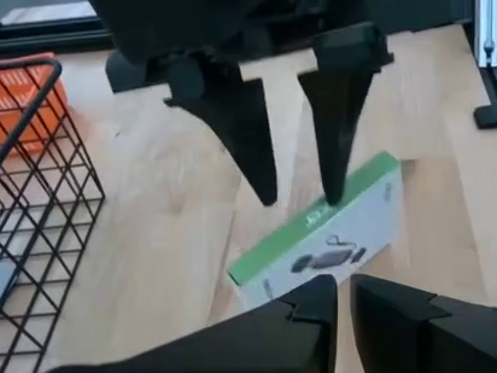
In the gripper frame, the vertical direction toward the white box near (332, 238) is down.
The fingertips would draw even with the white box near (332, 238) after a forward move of 12.2 centimetres.
